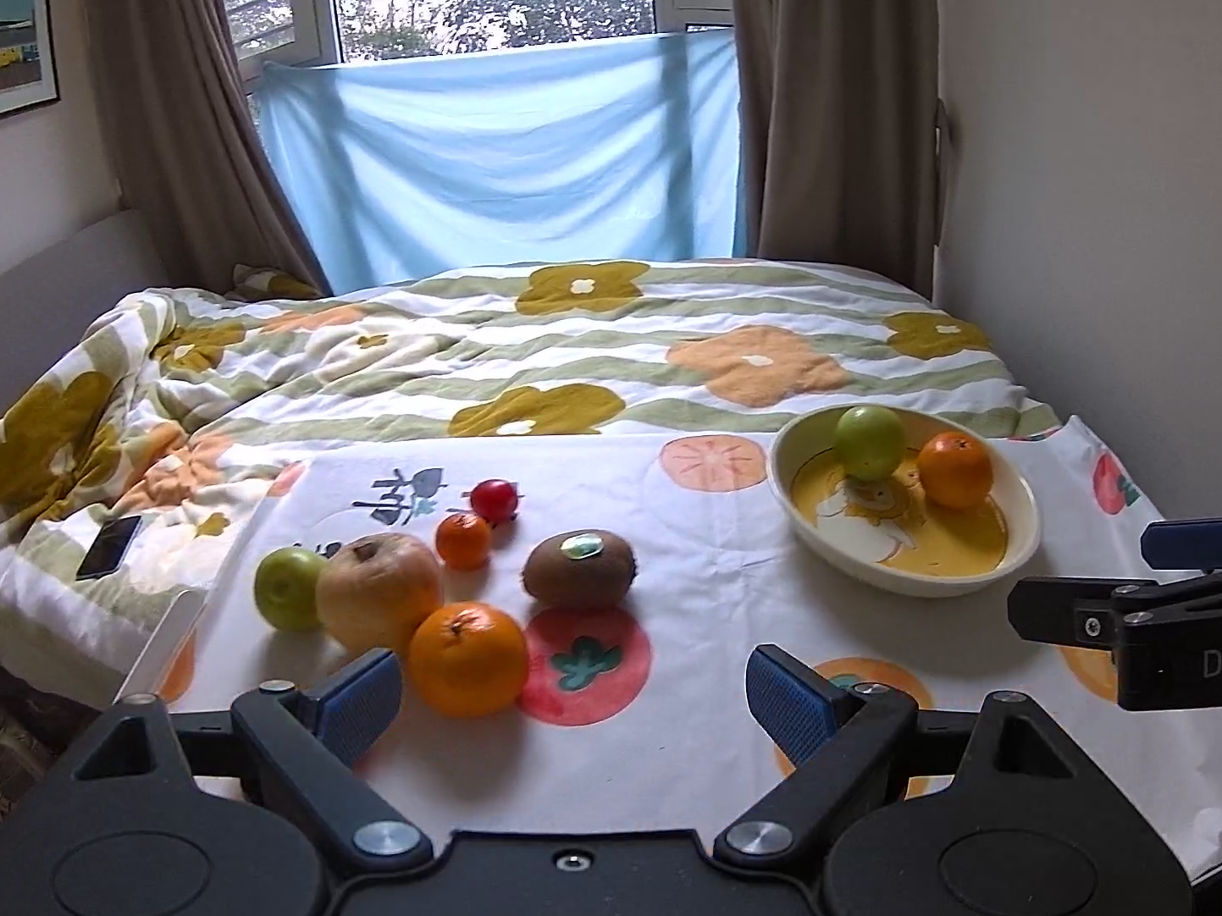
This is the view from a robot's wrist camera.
[request] Viewing this photo the right way up, on which side of the cherry tomato at pixel (492, 497) does the small green apple at pixel (285, 577) appear: left or right?
[reply] left
[request] Of the cherry tomato at pixel (492, 497) and the small green apple at pixel (285, 577), how many sit further left in the photo than the small green apple at pixel (285, 577): none or one?
[reply] none
[request] After rotating the image 180 degrees, would the cherry tomato at pixel (492, 497) be shown higher than the large orange at pixel (468, 653)?
[reply] no
[request] If the camera may only move in a straight line, which of the large orange at pixel (468, 653) or the cherry tomato at pixel (492, 497) is the longer trip to bump?
[reply] the cherry tomato
